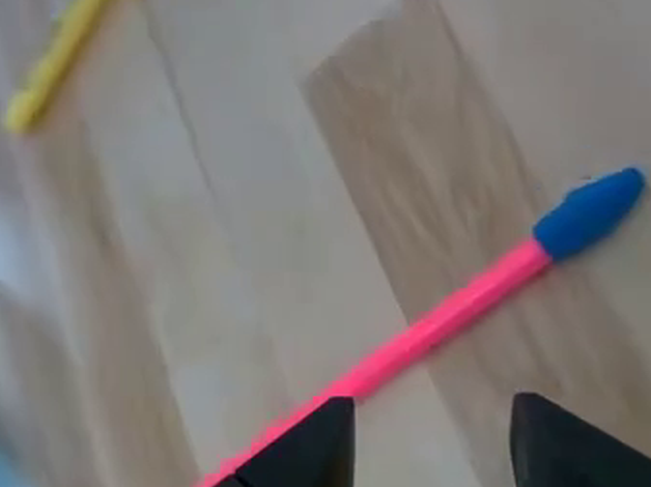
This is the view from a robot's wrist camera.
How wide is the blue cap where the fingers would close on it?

0.5 inches

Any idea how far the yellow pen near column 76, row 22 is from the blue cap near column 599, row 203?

8.2 inches

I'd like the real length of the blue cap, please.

1.0 inches

